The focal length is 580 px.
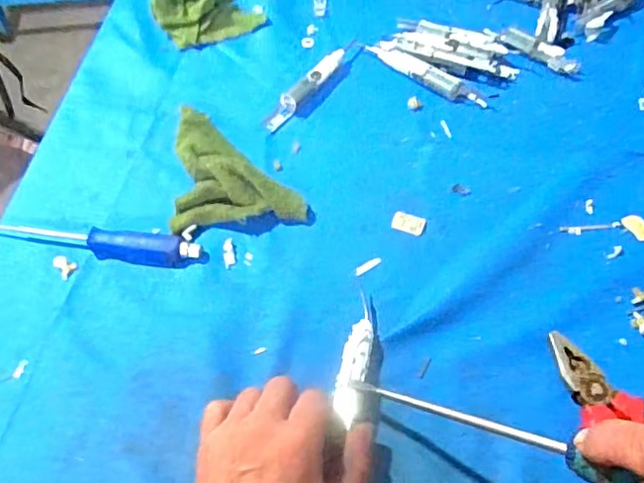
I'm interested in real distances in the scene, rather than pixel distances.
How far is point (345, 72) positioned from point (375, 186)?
5.63 inches

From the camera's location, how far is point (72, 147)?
0.543m

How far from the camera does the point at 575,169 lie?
512mm

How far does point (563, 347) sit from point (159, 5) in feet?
1.715

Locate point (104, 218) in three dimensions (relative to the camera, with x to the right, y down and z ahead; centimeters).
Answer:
(-18.3, -2.0, 48.8)

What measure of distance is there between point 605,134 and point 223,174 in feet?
1.157

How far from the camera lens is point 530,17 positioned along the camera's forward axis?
636mm

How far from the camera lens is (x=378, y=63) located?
0.587 metres

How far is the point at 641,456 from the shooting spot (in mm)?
224

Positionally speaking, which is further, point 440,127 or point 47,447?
point 440,127

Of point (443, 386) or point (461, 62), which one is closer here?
point (443, 386)

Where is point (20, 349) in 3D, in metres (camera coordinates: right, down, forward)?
(-0.217, 0.078, 0.418)

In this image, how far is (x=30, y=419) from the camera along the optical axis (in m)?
0.389

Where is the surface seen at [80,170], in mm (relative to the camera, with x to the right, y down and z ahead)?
(-218, -64, 525)

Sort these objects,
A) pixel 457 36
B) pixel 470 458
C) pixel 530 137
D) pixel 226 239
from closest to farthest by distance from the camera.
pixel 470 458 < pixel 226 239 < pixel 530 137 < pixel 457 36

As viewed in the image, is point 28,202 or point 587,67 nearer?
point 28,202

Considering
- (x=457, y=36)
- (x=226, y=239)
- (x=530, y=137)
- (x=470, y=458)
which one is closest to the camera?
(x=470, y=458)

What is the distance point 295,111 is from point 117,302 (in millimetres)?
243

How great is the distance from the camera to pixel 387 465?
0.366 meters

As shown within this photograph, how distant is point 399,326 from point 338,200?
0.131 m

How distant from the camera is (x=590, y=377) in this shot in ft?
1.248

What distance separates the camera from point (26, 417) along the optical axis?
390 mm

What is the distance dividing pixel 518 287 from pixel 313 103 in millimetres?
262
